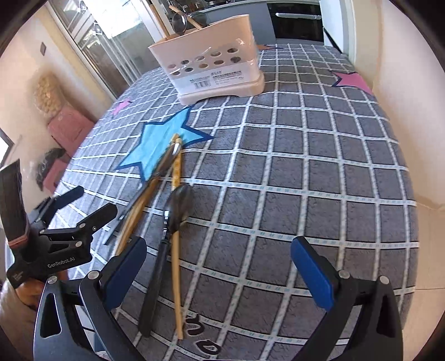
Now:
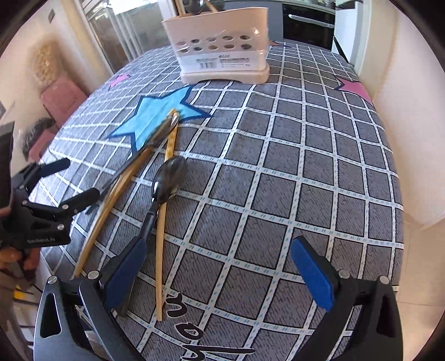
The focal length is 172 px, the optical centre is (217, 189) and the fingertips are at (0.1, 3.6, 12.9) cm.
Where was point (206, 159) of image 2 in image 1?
[211, 184]
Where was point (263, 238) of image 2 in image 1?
[272, 258]
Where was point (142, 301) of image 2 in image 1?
[164, 323]
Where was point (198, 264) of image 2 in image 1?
[212, 286]
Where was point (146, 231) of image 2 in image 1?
[162, 259]
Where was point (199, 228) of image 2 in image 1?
[211, 253]
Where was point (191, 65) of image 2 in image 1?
[185, 86]
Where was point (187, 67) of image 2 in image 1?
[182, 89]
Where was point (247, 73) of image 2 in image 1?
[242, 86]
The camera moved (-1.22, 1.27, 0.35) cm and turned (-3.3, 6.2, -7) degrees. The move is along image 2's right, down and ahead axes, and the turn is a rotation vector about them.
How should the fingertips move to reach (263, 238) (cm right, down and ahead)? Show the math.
In image 1: (272, 258)
Lens distortion: too large to triangulate
Depth ≈ 12.8 cm
Right of the camera ≈ 3.6 cm
Down from the camera ≈ 3.9 cm
From the fingertips = (right, down, depth) - fingertips = (3.6, 3.9, 12.8) - (0.1, 3.6, 12.9) = (3.5, 0.3, -0.1) cm
Between the fingers? maybe
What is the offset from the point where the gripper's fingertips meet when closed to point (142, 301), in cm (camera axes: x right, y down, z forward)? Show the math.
In image 1: (164, 323)
Lens distortion: too large to triangulate
Depth ≈ 11.5 cm
Right of the camera ≈ -6.5 cm
Down from the camera ≈ 9.8 cm
From the fingertips = (right, down, depth) - fingertips = (-6.5, 9.8, 11.5) - (0.1, 3.6, 12.9) = (-6.6, 6.2, -1.4) cm
Between the fingers? no
